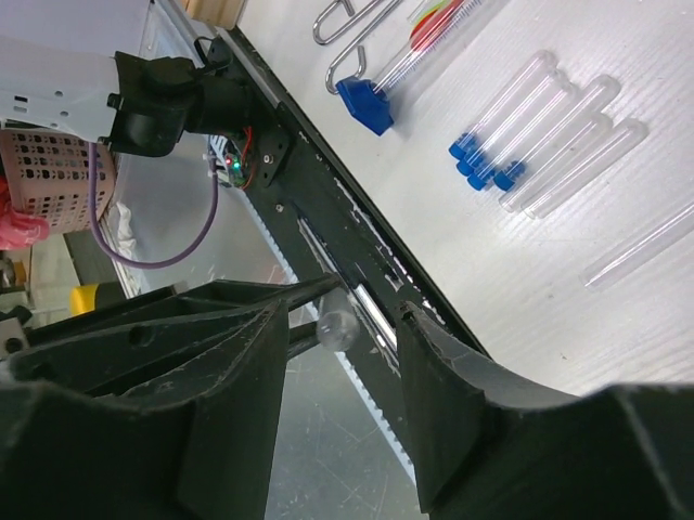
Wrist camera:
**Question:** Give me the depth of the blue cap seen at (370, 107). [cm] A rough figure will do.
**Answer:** 32 cm.

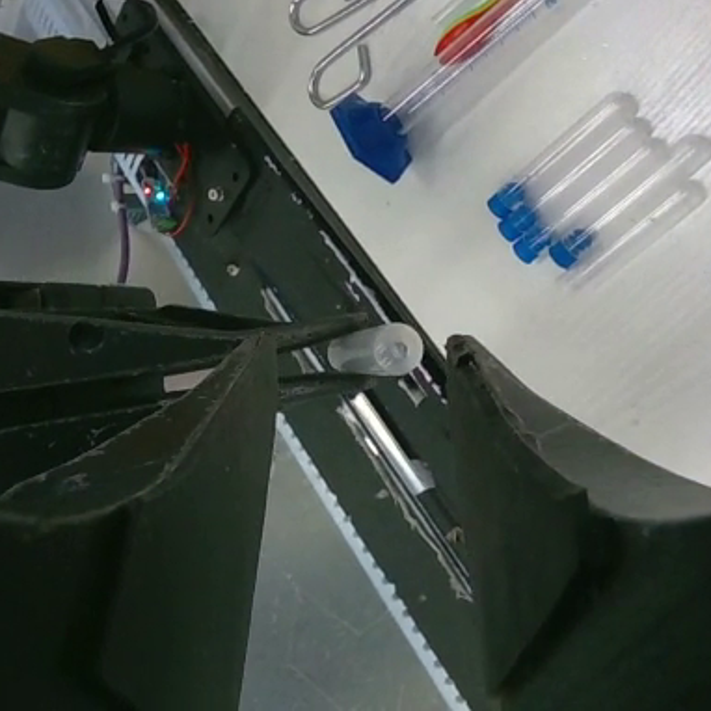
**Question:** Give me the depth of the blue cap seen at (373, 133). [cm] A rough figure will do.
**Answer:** 38 cm.

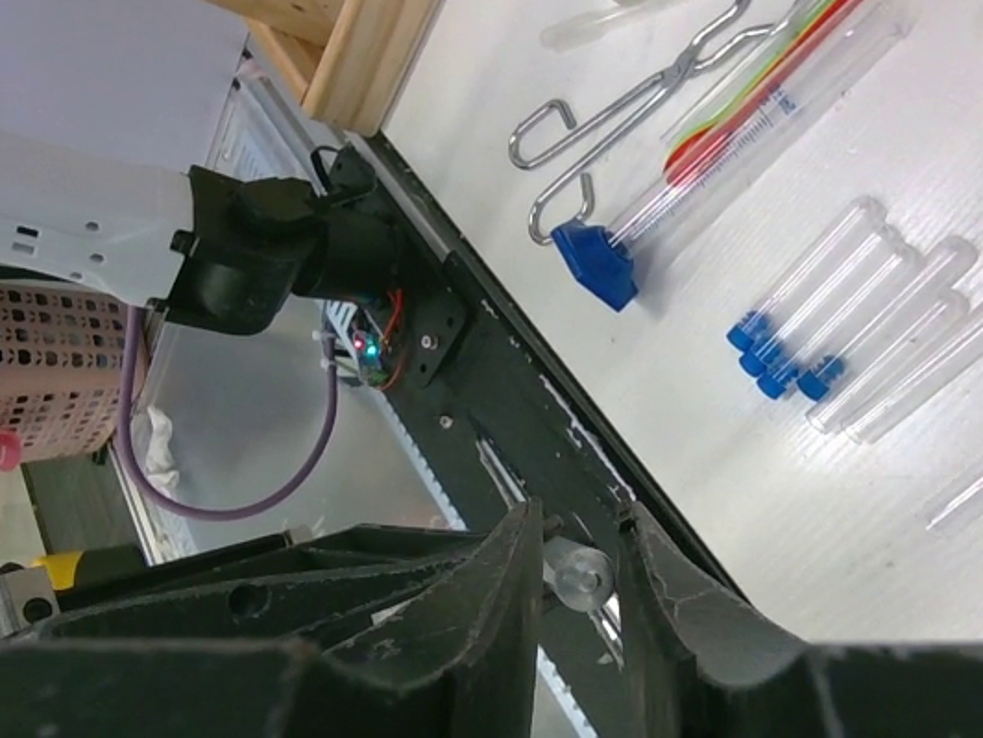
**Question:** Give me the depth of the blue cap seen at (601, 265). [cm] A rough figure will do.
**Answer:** 35 cm.

